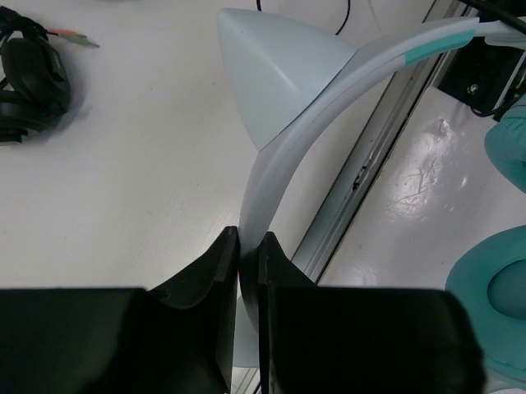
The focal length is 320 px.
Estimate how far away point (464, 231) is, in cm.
38.7
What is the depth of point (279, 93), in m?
0.12
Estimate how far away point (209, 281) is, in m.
0.09
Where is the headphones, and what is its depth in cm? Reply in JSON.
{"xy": [34, 107], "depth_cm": 36.2}
